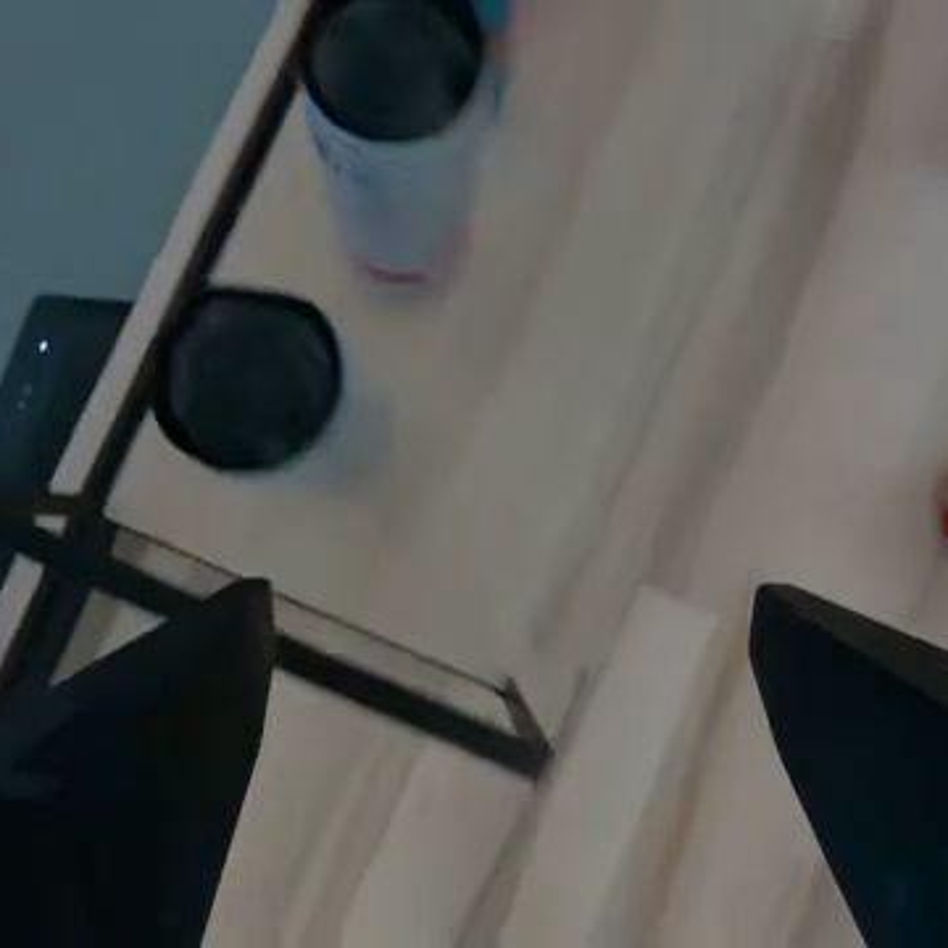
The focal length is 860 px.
The gripper is lined up with the white can at (396, 175) once it moves 3 cm to the left and 5 cm up.
To be level with the white can at (396, 175), the gripper must still advance 18 cm.
